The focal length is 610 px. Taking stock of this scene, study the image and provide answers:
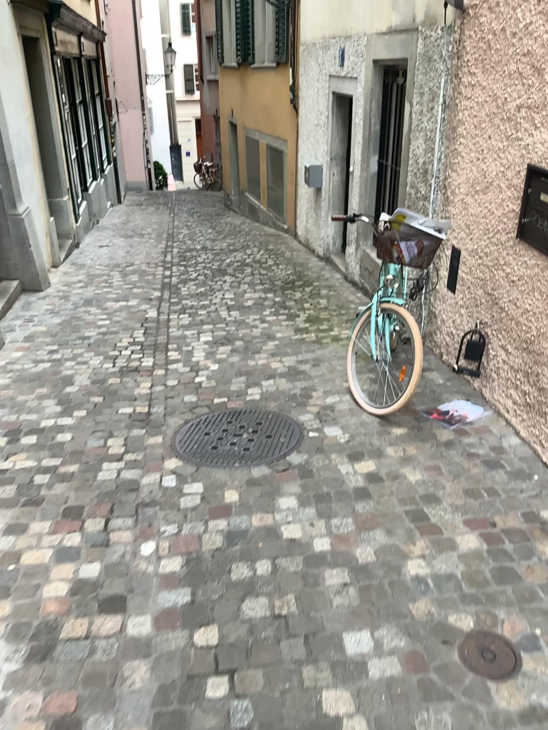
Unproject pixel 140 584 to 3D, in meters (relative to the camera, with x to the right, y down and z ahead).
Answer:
(-0.49, 0.84, 2.24)

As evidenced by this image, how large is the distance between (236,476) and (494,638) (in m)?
1.37

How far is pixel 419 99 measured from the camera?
14.1 ft

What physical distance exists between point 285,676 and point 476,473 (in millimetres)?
1394

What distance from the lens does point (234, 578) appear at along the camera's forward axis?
2248 mm

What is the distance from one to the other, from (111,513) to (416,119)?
11.1ft

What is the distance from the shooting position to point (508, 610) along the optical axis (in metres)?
2.04

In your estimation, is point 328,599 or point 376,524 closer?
point 328,599

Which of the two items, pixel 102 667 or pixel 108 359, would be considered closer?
pixel 102 667

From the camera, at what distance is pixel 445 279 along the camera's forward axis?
13.3 feet

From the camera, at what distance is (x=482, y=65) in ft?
11.0

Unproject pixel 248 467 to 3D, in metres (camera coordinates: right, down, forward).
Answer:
(-0.12, 0.55, 3.02)

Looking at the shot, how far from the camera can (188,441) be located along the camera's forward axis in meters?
3.31

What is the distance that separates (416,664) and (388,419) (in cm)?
166

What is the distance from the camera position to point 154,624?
6.76ft

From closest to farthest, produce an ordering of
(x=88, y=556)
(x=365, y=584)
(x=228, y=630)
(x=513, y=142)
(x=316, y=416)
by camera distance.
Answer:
(x=228, y=630), (x=365, y=584), (x=88, y=556), (x=513, y=142), (x=316, y=416)

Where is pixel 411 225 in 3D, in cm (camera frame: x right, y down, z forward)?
(75, -72, 332)

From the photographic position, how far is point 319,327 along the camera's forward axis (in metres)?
4.87

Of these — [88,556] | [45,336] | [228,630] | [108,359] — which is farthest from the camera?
[45,336]

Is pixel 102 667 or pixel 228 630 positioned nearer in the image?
pixel 102 667

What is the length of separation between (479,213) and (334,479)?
1.76 metres

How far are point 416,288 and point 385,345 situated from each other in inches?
25.9

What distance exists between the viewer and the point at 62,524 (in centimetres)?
256
